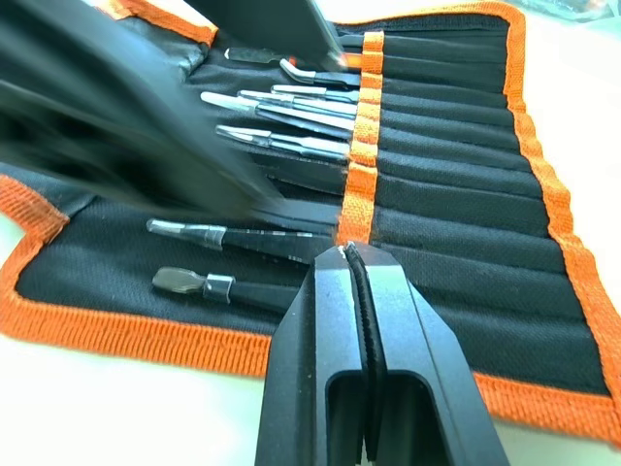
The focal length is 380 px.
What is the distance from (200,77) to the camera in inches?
7.19

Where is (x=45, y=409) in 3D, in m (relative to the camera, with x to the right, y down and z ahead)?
(-0.064, 0.043, 0.091)

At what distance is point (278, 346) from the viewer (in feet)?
0.21

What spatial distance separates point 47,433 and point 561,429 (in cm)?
11.9

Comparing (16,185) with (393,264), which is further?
(16,185)

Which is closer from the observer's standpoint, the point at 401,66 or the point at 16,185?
the point at 16,185

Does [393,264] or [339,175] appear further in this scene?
[339,175]

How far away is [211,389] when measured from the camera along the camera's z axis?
9.4cm

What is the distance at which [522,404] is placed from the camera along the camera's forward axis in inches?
3.53

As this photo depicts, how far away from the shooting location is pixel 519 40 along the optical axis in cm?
21.1

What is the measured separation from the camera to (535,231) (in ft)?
0.42

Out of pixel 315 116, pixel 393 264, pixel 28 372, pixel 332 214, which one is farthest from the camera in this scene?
pixel 315 116

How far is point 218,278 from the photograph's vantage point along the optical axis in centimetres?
10.8

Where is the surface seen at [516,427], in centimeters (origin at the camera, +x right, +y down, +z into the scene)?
(4.8, 4.6, 8.7)

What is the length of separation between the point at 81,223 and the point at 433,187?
120 millimetres

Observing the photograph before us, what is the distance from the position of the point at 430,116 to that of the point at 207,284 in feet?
0.43

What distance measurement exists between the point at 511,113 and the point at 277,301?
14.6 centimetres

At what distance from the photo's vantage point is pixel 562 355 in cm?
9.8

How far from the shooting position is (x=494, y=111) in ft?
0.58

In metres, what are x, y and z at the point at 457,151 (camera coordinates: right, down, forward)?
(0.060, -0.032, 0.154)

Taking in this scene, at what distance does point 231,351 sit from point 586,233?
4.87 inches

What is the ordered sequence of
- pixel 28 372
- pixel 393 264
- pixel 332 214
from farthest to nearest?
1. pixel 332 214
2. pixel 28 372
3. pixel 393 264

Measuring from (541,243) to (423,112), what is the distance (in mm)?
86
